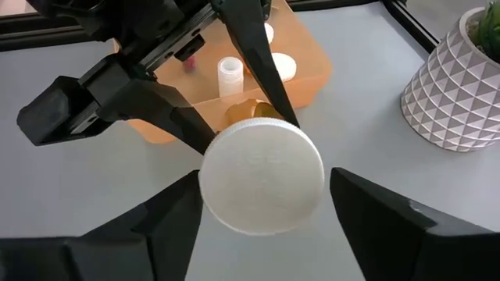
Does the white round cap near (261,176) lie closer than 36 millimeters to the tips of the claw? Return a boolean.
True
